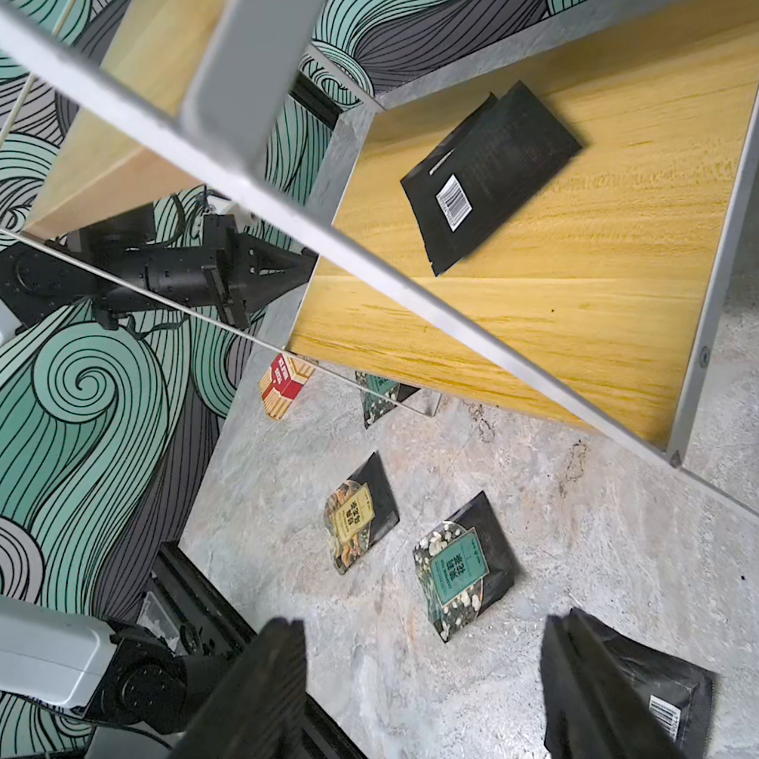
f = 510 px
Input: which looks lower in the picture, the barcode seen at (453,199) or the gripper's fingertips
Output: In the picture, the gripper's fingertips appear lower than the barcode seen at (453,199).
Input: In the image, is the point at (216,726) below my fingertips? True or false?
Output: True.
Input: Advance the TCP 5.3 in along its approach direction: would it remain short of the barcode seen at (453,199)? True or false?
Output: True.
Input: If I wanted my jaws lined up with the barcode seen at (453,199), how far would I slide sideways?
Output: Close to 0.021 m to the right.
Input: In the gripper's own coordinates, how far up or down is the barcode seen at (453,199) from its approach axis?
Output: It's 0.032 m up in the gripper's frame.
